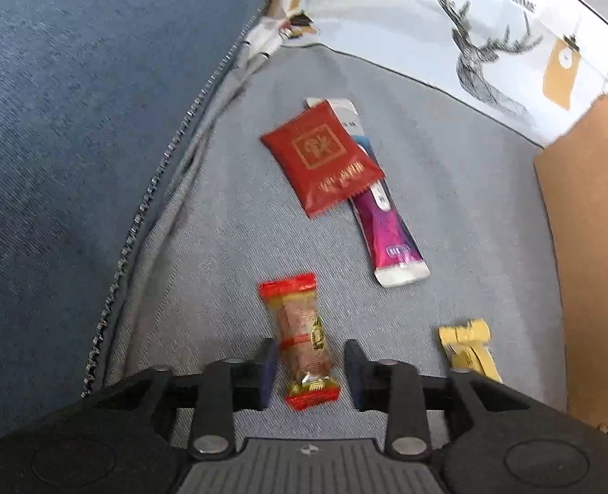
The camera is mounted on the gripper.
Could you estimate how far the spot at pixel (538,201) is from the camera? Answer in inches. The camera is 11.1 in from the spot at pixel (538,201).
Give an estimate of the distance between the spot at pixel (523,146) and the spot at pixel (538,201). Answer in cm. Estimated: 8.2 cm.
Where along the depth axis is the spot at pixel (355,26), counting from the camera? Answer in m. That's 0.353 m.
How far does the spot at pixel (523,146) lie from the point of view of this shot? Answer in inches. It's about 12.5 in away.
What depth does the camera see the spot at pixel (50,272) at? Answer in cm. About 8.6 cm.
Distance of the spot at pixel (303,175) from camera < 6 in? no
